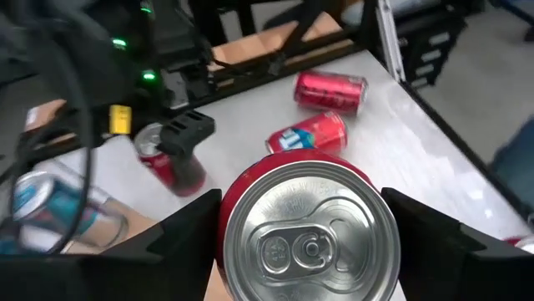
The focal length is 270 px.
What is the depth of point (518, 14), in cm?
167.7
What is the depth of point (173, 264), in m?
0.06
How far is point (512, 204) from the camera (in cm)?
36.5
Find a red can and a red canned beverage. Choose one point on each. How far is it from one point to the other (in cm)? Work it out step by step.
Red can: at (329, 91), depth: about 44.8 cm
Red canned beverage: at (319, 133), depth: about 40.1 cm
Offset in the image plane: about 7.6 cm
Depth offset = 44.8 - 40.1 = 4.7 cm
Straight-line distance = sqrt(offset in the image plane^2 + depth offset^2) = sqrt(7.6^2 + 4.7^2) = 8.9 cm
